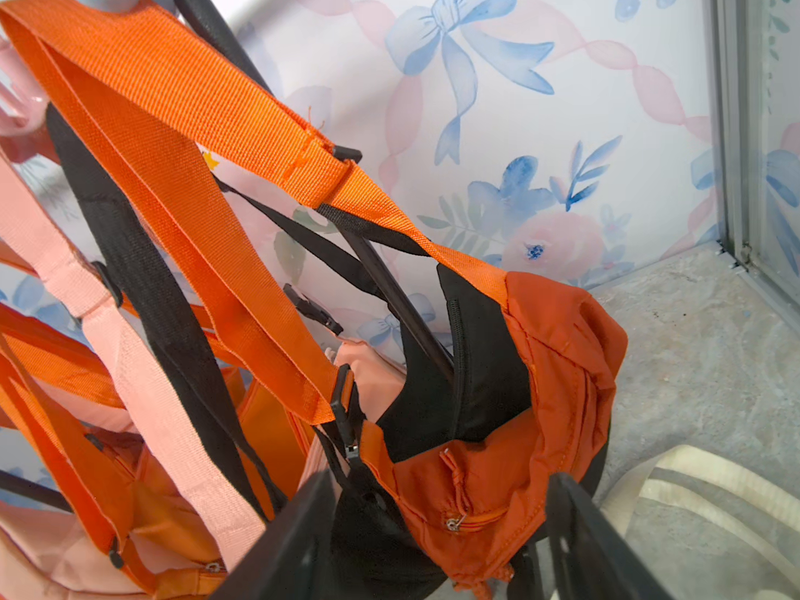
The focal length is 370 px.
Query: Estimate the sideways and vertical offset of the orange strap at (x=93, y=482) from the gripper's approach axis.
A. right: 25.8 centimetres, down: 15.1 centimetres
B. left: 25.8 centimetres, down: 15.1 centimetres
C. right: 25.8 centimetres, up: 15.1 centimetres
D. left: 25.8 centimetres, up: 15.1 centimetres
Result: B
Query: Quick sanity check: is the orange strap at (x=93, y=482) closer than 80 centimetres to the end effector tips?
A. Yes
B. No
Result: A
